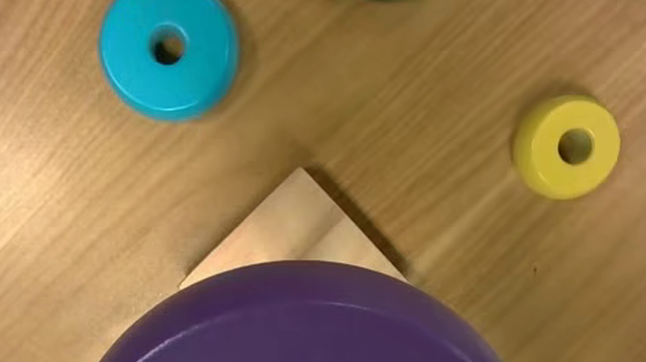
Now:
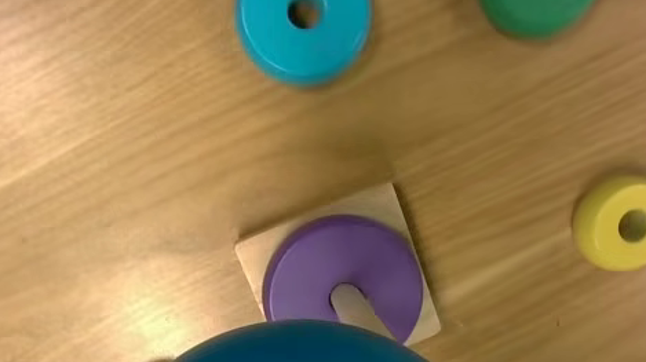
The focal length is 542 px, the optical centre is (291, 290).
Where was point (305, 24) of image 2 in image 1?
[174, 59]
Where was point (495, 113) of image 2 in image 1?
[396, 80]
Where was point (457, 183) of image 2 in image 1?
[382, 161]
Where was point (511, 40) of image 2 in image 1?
[387, 3]
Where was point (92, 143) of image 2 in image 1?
[18, 237]
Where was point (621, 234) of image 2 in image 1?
[566, 159]
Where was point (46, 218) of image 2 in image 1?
out of view
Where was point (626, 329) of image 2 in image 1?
[609, 252]
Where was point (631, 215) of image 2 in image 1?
[570, 136]
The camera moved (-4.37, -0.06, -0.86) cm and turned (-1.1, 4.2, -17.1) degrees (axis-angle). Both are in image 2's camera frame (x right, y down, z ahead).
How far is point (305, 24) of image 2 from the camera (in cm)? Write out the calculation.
Same point in image 1: (174, 59)
Lens distortion: small
Without the rotation = (174, 59) rotated by (1.1, -4.2, 17.1) degrees = (208, 13)
Shift in x = 208 - 305 = -97 px
Pixels from centre = 208 - 291 = -83 px
Depth = (focal length * move right - pixels from centre * move ahead) / shift = (542 * (-4.37) - (-83) * (-0.86)) / (-97) = (-2368.54 - 71.38) / (-97) = -2439.92 / (-97) = 25.2 cm
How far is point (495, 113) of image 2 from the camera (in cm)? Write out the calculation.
Same point in image 1: (396, 80)
Lens distortion: small
Without the rotation = (396, 80) rotated by (1.1, -4.2, 17.1) degrees = (414, 106)
Shift in x = 414 - 495 = -81 px
Pixels from centre = 414 - 291 = 123 px
Depth = (focal length * move right - pixels from centre * move ahead) / shift = (542 * (-4.37) - 123 * (-0.86)) / (-81) = (-2368.54 - (-105.78)) / (-81) = -2262.76 / (-81) = 27.9 cm
